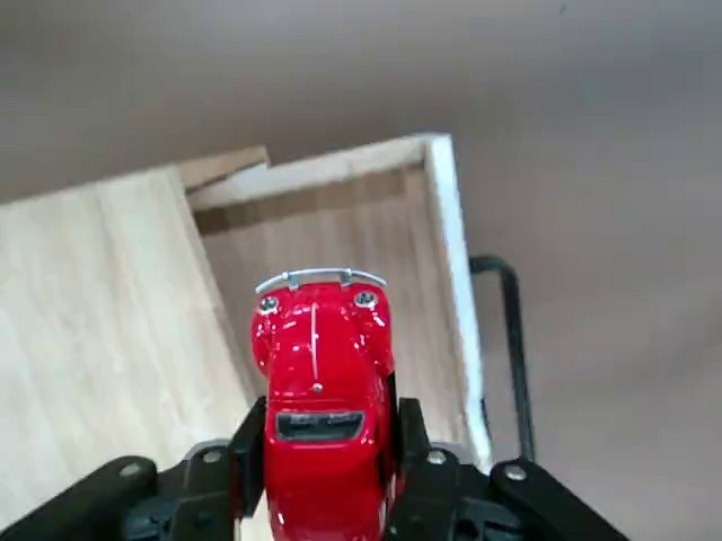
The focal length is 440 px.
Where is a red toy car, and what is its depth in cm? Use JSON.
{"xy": [322, 333], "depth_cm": 12.7}
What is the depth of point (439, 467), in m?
0.10
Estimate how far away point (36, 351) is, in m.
0.21
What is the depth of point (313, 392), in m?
0.12
